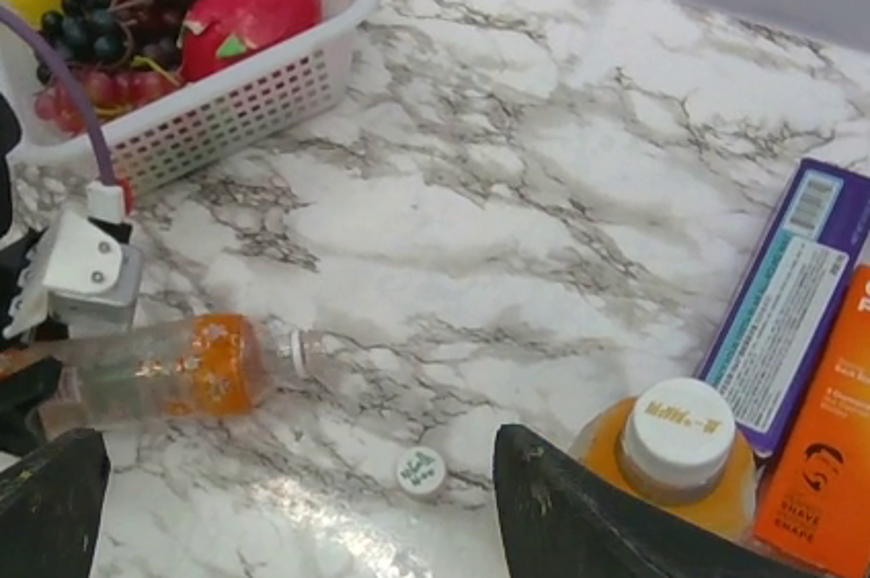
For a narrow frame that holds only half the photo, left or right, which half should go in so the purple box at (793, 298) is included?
right

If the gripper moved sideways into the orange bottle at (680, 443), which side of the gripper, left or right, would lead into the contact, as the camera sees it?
right

